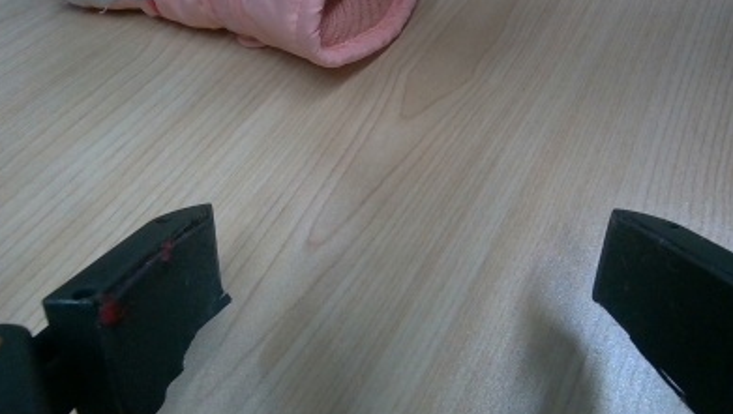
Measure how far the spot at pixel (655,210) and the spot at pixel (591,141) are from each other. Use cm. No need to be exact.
Straight line: 3 cm.
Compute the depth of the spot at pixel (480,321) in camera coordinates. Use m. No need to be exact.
That's 0.11 m.
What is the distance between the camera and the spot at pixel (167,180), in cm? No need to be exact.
I'd say 14 cm.
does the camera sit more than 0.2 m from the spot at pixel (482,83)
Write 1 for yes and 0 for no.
0
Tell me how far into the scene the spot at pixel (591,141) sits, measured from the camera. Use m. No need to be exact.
It's 0.14 m away.
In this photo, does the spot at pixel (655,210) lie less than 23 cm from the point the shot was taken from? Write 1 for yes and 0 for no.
1
